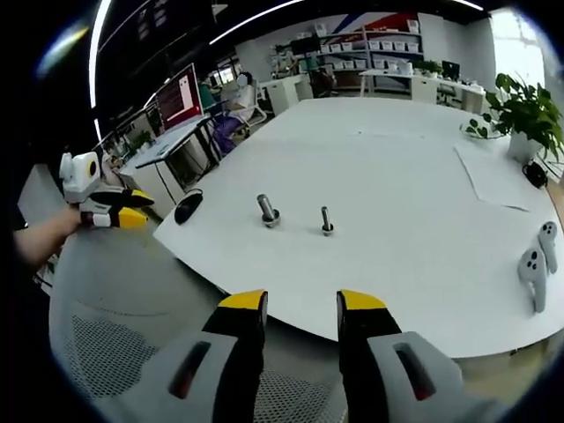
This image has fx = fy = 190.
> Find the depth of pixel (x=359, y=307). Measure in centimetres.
Approximately 7.4cm.
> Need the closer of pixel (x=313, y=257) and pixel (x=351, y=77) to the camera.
Pixel (x=313, y=257).
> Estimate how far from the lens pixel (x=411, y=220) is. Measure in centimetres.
Approximately 29.0cm.
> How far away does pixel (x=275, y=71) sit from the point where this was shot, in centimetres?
Approximately 421.7cm.
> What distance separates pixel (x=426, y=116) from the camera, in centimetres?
Approximately 60.2cm.
